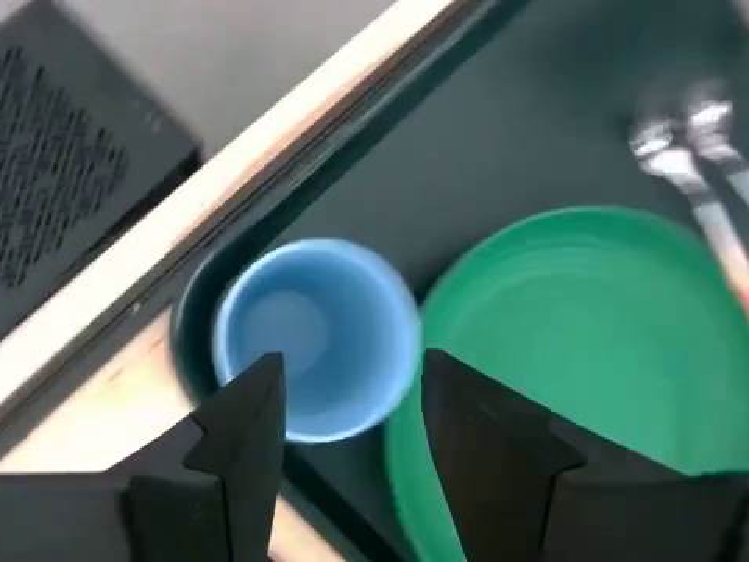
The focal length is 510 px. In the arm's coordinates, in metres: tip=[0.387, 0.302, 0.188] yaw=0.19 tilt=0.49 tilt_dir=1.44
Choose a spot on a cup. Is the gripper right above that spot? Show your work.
Cup: pixel (340, 356)
Going straight down, the gripper lands at: (271, 355)
Gap right in the image ≈ 0.030 m
Gap up in the image ≈ 0.000 m
Image right, in the arm's axes = (cos(yaw), sin(yaw)) = (cos(0.19), sin(0.19)) = (0.982, 0.189)
Image up, in the arm's axes = (-sin(yaw), cos(yaw)) = (-0.189, 0.982)
Move = gap right * image right + gap up * image up = 0.030 * (0.982, 0.189) + 0.000 * (-0.189, 0.982) = (0.029, 0.006) m
Target = tip + move = (0.387, 0.302) + (0.029, 0.006) = (0.416, 0.308) m
Distance to move = sqrt(0.029^2 + 0.006^2) = 0.030 m
Lined up (within 0.02 m)? 0.030 >= 0.02, so no
